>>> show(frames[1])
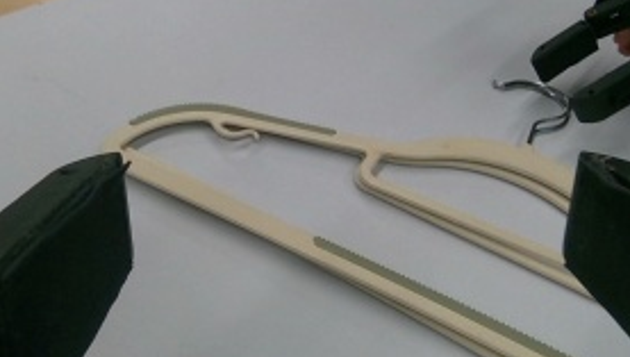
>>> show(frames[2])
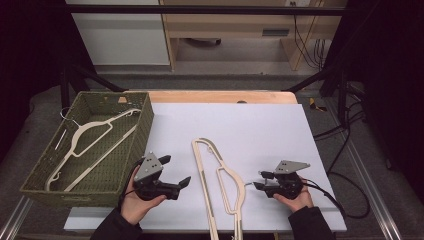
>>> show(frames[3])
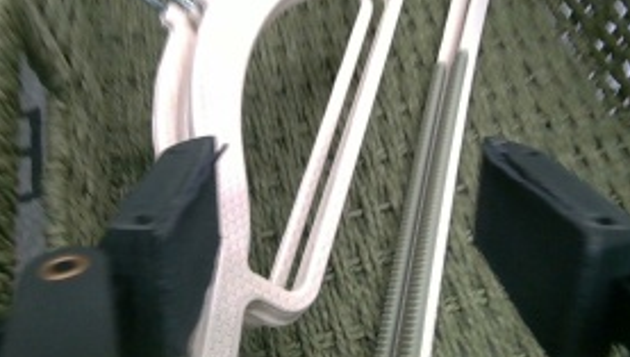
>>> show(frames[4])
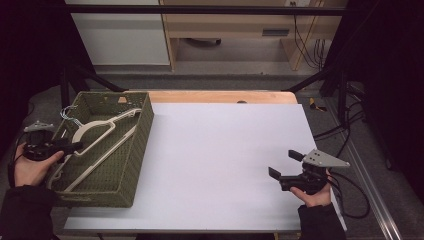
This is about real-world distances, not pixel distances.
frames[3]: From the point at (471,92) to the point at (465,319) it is 11 centimetres.
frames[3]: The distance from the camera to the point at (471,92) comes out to 26 centimetres.
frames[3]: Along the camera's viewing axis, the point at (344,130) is 22 centimetres out.
